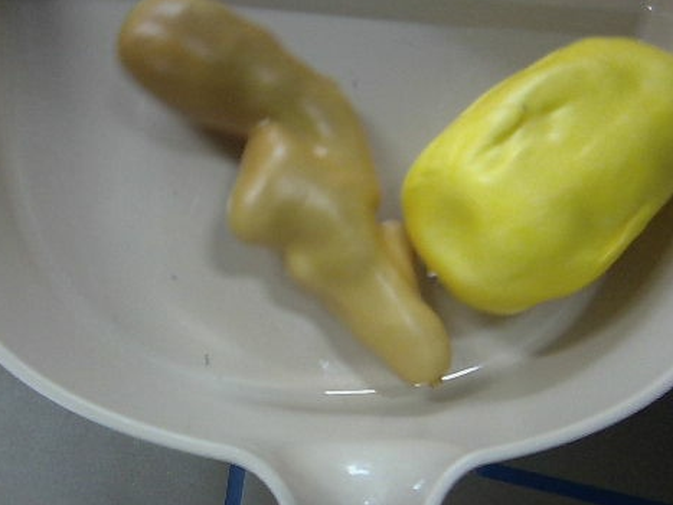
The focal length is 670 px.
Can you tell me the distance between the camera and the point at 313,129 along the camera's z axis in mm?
206

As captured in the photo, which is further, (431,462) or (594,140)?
(594,140)

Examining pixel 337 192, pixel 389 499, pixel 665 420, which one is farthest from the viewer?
pixel 665 420

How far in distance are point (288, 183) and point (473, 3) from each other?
3.43 inches

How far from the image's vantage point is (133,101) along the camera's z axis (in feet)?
0.714

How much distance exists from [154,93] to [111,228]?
0.044 meters

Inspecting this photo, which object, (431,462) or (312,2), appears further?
(312,2)

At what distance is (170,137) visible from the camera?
0.219 m

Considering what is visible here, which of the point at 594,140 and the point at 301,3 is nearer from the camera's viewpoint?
the point at 594,140

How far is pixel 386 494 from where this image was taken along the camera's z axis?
146 mm

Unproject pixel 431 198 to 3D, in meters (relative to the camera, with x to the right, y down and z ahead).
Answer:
(0.027, -0.015, 0.193)

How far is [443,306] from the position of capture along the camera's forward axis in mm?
210

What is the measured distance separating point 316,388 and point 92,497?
0.989ft

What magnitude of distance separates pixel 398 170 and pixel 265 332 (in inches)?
2.65

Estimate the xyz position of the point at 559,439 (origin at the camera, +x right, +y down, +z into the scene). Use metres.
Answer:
(0.055, 0.046, 0.167)

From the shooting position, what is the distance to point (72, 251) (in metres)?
0.205

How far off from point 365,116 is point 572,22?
0.244ft

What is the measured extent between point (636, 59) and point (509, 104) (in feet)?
0.120

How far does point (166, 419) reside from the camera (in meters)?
0.164

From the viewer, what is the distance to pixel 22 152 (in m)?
0.210

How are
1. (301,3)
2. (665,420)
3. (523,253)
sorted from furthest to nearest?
(665,420) → (301,3) → (523,253)

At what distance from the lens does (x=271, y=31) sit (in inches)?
8.65

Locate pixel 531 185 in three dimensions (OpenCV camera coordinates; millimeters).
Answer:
(50, -17, 178)
